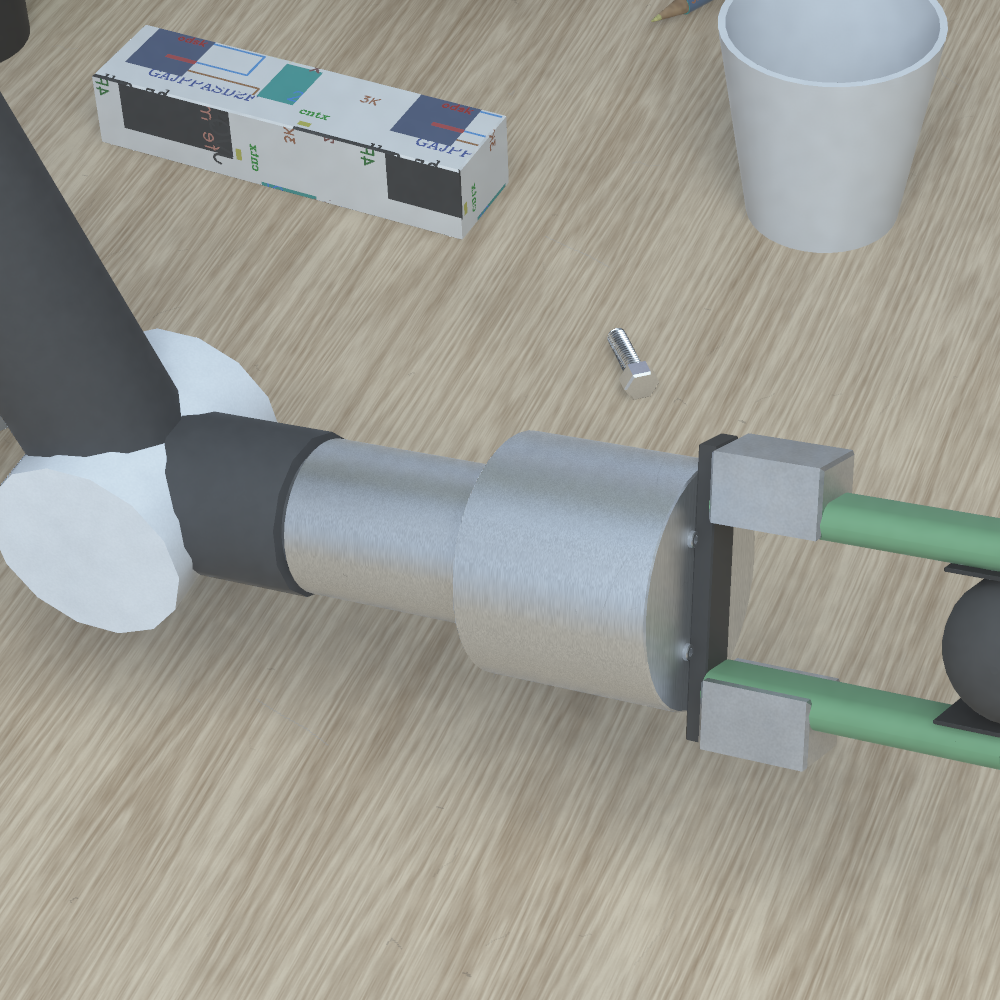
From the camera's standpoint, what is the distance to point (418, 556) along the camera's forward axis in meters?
0.820

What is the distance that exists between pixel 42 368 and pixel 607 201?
38.7cm

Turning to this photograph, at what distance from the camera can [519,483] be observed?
79.8 cm

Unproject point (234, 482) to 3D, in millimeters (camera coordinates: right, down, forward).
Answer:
(-81, -5, 850)

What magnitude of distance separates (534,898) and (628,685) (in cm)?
12.7

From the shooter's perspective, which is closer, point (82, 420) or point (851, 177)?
point (82, 420)

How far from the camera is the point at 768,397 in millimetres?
1067

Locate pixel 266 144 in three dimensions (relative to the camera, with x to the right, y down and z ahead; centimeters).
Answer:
(-9.8, -14.9, 116.3)

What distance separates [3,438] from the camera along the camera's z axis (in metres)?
1.064

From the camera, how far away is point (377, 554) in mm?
827

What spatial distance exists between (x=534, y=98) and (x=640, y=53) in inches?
2.30

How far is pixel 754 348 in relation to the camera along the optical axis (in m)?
1.090

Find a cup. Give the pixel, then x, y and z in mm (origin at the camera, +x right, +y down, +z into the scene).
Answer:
(822, 134), at (126, -143, 1083)

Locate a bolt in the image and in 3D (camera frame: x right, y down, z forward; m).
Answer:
(632, 366), at (0.051, -0.051, 1.064)

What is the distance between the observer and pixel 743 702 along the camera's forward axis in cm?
79.2

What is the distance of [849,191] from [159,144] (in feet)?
0.983

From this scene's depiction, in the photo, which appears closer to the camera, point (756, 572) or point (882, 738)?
point (882, 738)

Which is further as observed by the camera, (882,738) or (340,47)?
(340,47)

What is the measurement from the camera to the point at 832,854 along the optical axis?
0.898 metres
